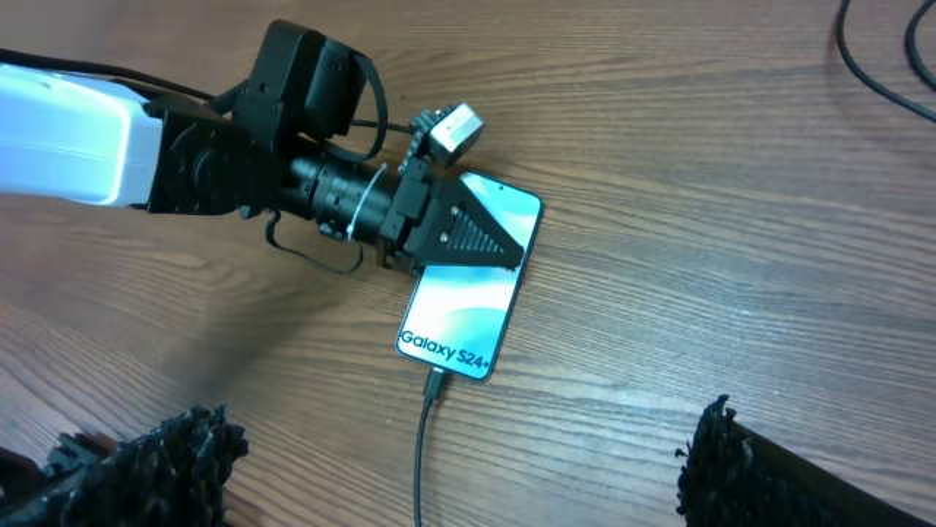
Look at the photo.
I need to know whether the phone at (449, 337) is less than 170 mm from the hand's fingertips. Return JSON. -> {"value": false}
